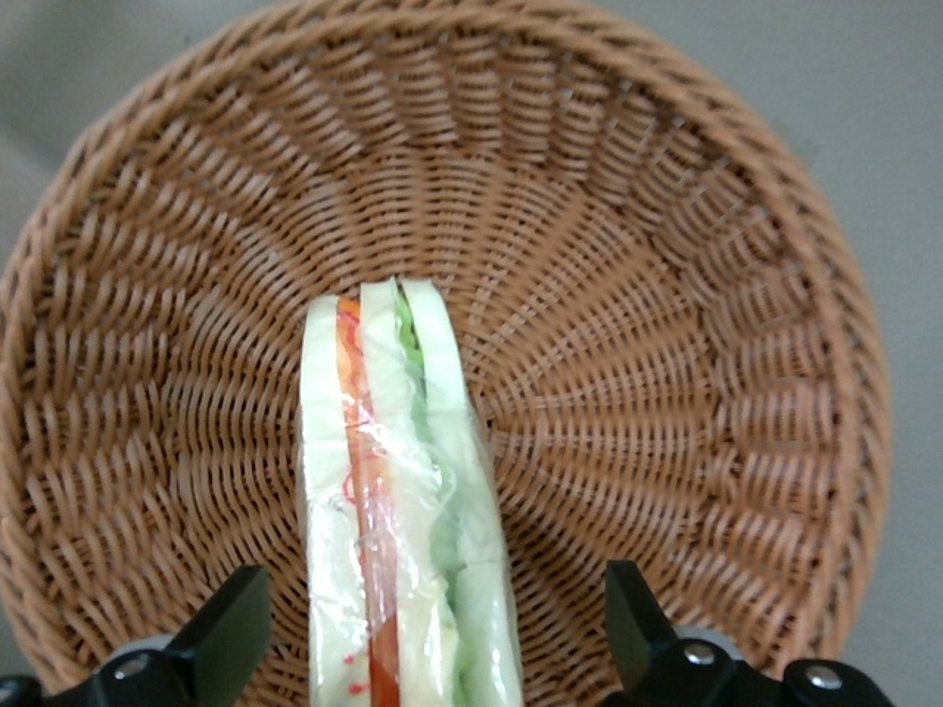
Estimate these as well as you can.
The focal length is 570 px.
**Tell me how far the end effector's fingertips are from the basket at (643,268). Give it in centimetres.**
13.0

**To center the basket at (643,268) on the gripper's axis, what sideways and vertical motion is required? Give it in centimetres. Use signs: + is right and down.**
7.7, -7.8

